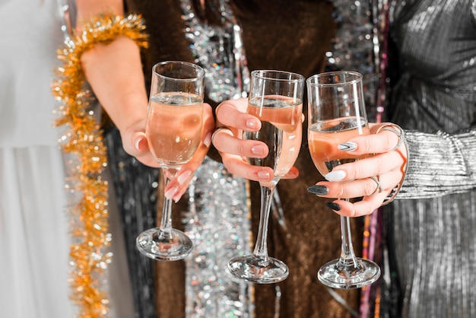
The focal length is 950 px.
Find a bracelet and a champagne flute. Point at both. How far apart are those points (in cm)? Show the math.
Bracelet: at (401, 141), depth ~ 88.1 cm
Champagne flute: at (325, 154), depth ~ 87.1 cm
Difference in the image plane ~ 7.2 cm
Depth difference = 88.1 - 87.1 = 1.0 cm
Straight-line distance = sqrt(difference in the image plane**2 + depth difference**2) = sqrt(7.2**2 + 1.0**2) = 7.3 cm
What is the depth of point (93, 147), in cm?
114.5
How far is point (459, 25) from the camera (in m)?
1.079
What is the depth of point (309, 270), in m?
1.177
